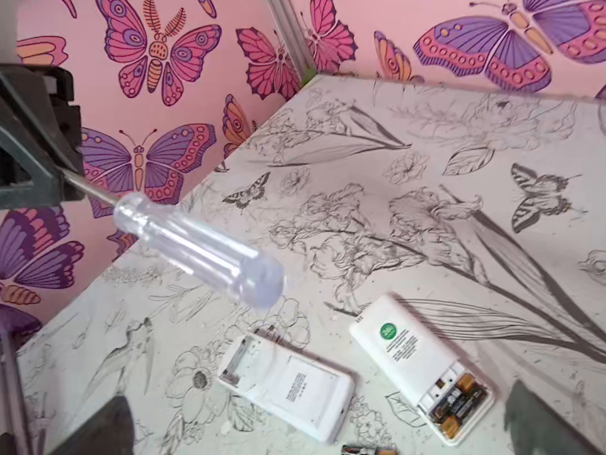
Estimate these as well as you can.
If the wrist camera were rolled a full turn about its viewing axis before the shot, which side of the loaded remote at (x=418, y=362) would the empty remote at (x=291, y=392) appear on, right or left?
Left
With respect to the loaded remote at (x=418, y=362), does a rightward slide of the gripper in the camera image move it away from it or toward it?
Toward it
